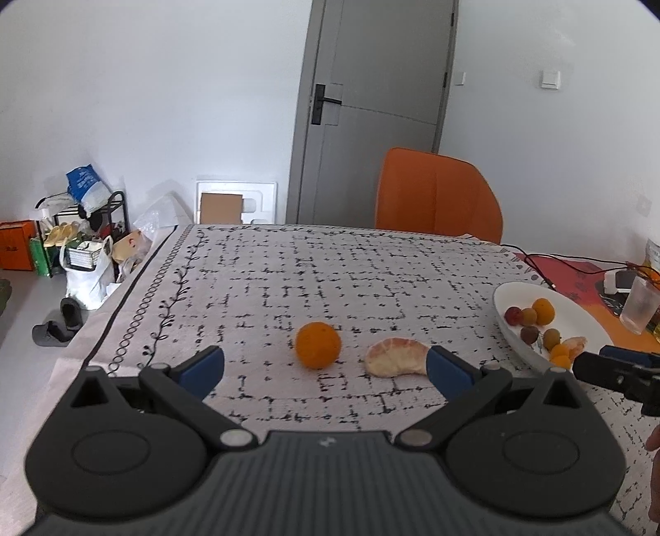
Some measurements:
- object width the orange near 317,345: 3.9 centimeters
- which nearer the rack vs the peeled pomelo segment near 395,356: the peeled pomelo segment
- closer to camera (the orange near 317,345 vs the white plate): the orange
